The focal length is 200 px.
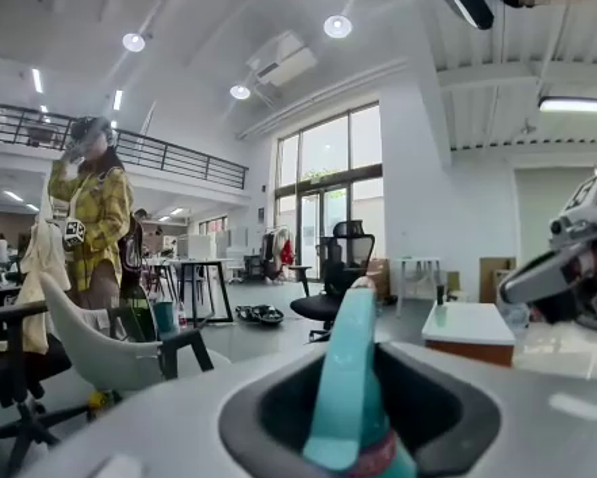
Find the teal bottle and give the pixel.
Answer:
[354,397]

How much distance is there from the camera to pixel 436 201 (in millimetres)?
3050

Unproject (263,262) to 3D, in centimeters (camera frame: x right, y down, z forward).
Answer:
(-98.6, 63.5, 579.2)

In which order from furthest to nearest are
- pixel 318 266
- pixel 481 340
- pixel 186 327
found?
1. pixel 318 266
2. pixel 186 327
3. pixel 481 340

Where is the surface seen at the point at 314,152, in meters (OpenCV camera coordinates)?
(0.381, -2.405, 5.455)

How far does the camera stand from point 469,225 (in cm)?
265.8

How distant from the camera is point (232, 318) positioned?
2414mm

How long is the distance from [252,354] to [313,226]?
154.52 inches

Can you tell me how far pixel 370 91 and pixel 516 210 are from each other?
407.4 centimetres

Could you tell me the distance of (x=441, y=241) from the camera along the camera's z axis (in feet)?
9.733

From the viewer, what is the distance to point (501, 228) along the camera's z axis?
2285mm

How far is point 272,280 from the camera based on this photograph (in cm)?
570.8

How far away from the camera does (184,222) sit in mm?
9000

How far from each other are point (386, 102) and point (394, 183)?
1.977 m

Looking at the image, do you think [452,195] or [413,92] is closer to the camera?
[452,195]

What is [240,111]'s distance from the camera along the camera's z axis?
6563 mm

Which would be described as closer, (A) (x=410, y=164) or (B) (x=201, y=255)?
(B) (x=201, y=255)

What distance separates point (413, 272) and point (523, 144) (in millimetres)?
3028
